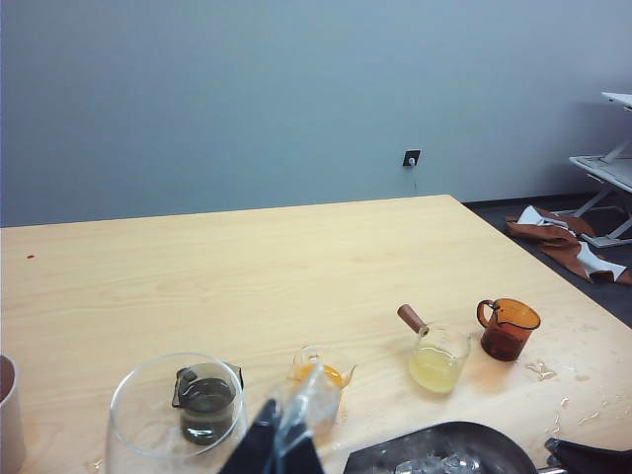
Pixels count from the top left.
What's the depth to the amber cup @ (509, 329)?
approximately 0.557 m
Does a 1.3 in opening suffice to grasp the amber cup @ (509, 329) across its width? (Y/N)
N
